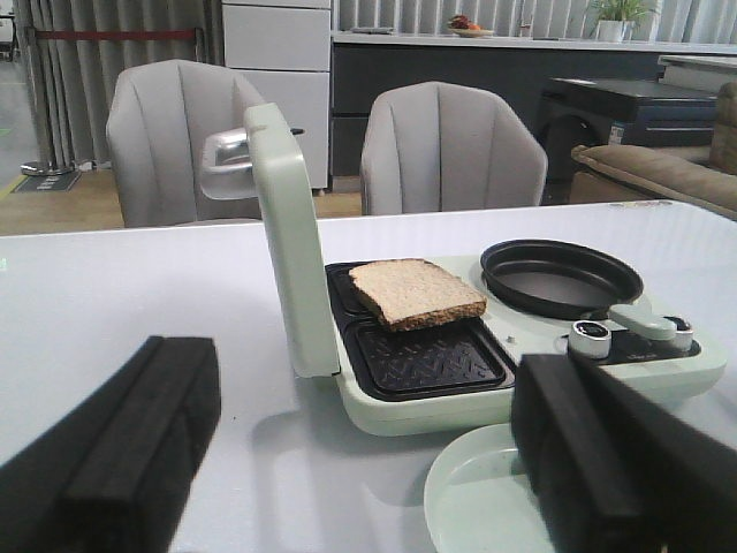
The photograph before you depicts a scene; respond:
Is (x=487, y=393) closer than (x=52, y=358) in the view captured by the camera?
Yes

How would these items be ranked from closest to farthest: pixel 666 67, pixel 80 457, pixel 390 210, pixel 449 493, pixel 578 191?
pixel 80 457, pixel 449 493, pixel 390 210, pixel 578 191, pixel 666 67

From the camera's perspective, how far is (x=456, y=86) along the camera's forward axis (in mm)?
1480

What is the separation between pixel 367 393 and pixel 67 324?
1.234ft

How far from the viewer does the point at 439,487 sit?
0.406 meters

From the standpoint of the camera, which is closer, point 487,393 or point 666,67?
point 487,393

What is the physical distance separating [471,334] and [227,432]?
0.741 feet

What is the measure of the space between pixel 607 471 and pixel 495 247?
1.922ft

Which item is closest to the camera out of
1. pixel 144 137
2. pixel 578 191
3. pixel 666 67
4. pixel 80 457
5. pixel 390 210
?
pixel 80 457

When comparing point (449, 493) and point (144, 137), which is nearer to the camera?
point (449, 493)

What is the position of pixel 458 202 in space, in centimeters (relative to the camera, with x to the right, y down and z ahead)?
(23.5, -12.8, 148.5)

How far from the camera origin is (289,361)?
0.561 meters

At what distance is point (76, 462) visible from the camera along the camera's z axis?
0.073m

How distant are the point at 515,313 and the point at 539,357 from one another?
1.506ft

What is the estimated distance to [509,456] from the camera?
44.4cm

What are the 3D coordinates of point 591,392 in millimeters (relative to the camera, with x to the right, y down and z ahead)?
(36, 23, 93)

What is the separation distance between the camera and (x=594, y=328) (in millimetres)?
488

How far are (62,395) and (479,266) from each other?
17.18 inches

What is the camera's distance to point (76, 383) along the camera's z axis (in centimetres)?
52.0

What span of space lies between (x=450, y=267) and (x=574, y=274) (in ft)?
0.468

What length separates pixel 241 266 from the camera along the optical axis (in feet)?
2.499

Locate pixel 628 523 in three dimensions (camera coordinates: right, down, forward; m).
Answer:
(0.033, 0.035, 0.072)

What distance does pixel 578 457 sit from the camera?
8.1 centimetres
